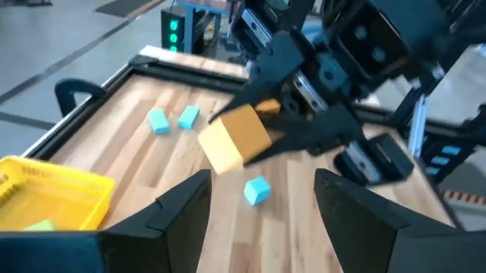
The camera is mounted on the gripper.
Input: Camera distance of the block near (231, 140)?
[A] 53.7 cm
[B] 27.6 cm
[C] 7.3 cm
[D] 14.1 cm
Output: [D] 14.1 cm
Input: lateral/vertical alignment correction for the block near (231, 140)
Output: 1.7 cm left; 0.6 cm up.
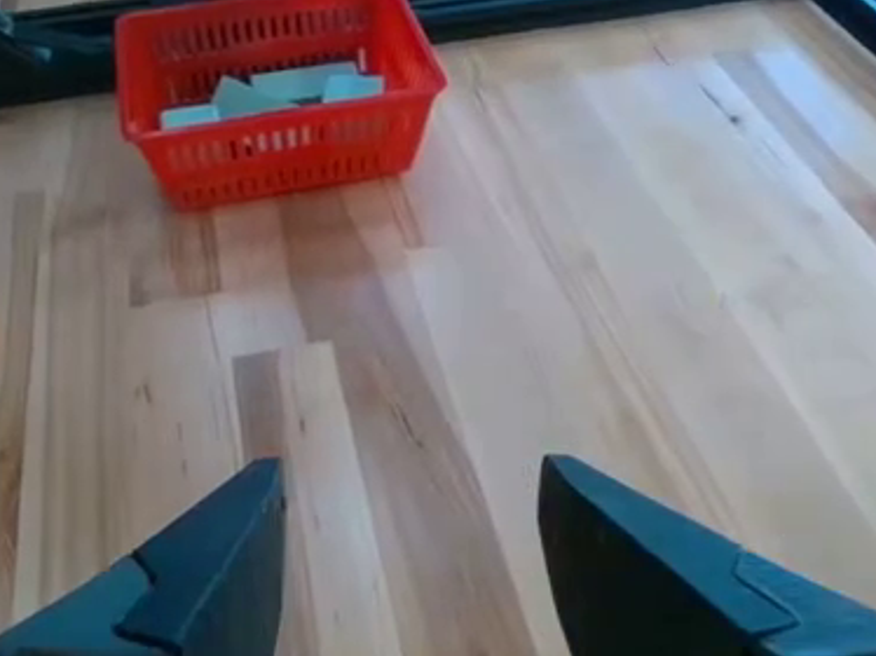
Input: Camera distance of the red bin near (277, 87)?
[A] 10.9 cm
[B] 21.8 cm
[C] 43.5 cm
Output: [C] 43.5 cm
Input: lateral/vertical alignment correction for the red bin near (277, 87)
[A] 5.3 cm right; 4.8 cm up
[B] 5.3 cm left; 4.8 cm up
[C] 5.3 cm left; 4.8 cm down
[D] 5.3 cm right; 4.8 cm down
Output: [B] 5.3 cm left; 4.8 cm up
